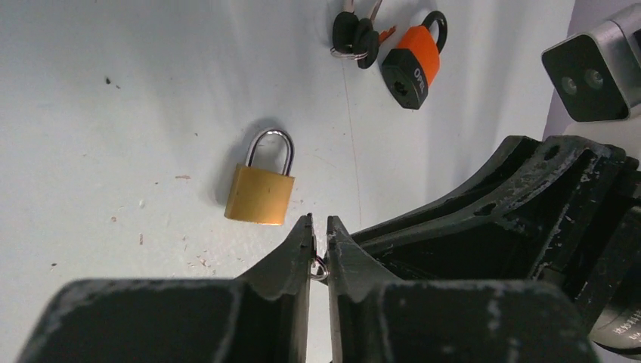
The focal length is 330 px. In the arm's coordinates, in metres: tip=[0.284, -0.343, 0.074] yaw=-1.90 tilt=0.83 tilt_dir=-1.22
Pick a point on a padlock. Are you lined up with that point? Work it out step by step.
Padlock: pixel (261, 187)
Where the gripper would land if lowered straight down: (260, 189)
Error right in the image ≈ 0.001 m
Error up in the image ≈ 0.001 m
Image right, in the arm's axes = (cos(yaw), sin(yaw)) = (cos(-1.90), sin(-1.90)) = (-0.323, -0.946)
Image up, in the arm's axes = (-sin(yaw), cos(yaw)) = (0.946, -0.323)
Move = error right × image right + error up × image up = 0.001 × (-0.323, -0.946) + 0.001 × (0.946, -0.323) = (0.001, -0.001) m
New position = tip + move = (0.284, -0.343) + (0.001, -0.001) = (0.285, -0.344) m
Length of the move = √(0.001² + (-0.001)²) = 0.001 m
Lined up (within 0.02 m)? 0.001 < 0.02, so yes
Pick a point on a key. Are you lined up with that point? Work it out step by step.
Key: pixel (345, 22)
Where the gripper would land if lowered straight down: (260, 189)
Error right in the image ≈ 0.067 m
Error up in the image ≈ 0.089 m
Image right, in the arm's axes = (cos(yaw), sin(yaw)) = (cos(-1.90), sin(-1.90)) = (-0.323, -0.946)
Image up, in the arm's axes = (-sin(yaw), cos(yaw)) = (0.946, -0.323)
Move = error right × image right + error up × image up = 0.067 × (-0.323, -0.946) + 0.089 × (0.946, -0.323) = (0.063, -0.092) m
New position = tip + move = (0.284, -0.343) + (0.063, -0.092) = (0.347, -0.435) m
Length of the move = √(0.063² + (-0.092)²) = 0.112 m
Lined up (within 0.02 m)? 0.112 ≥ 0.02, so no
